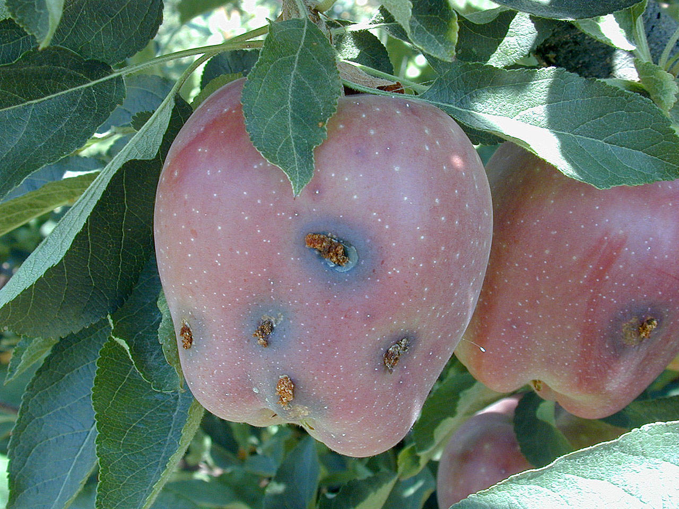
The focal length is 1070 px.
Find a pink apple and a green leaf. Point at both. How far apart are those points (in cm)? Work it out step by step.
Pink apple: pixel (323, 267), depth ~ 22.8 cm
Green leaf: pixel (291, 97), depth ~ 22.9 cm
Offset in the image plane ~ 3.7 cm
Depth offset = 22.9 - 22.8 = 0.1 cm
Total distance = sqrt(offset in the image plane**2 + depth offset**2) = sqrt(3.7**2 + 0.1**2) = 3.7 cm
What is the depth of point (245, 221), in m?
0.226
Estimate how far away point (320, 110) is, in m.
0.225
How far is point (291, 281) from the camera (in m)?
0.228
